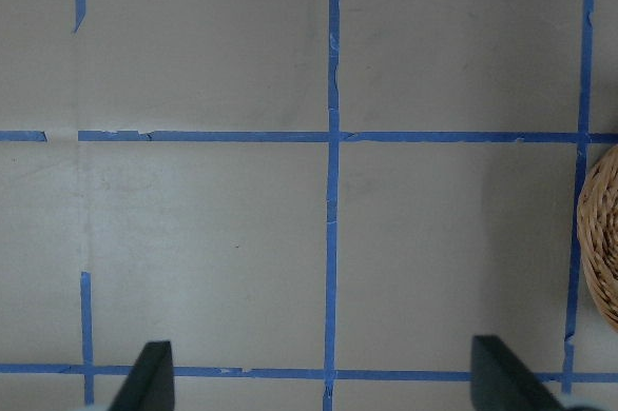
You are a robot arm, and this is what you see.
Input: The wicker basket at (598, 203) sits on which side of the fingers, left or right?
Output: right
